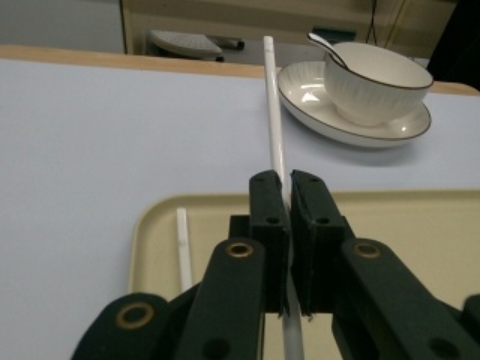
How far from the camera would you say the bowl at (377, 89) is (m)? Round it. 0.31 m
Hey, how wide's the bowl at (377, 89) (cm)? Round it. 10 cm
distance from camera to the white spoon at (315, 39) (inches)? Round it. 13 in
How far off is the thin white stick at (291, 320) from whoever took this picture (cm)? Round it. 9 cm
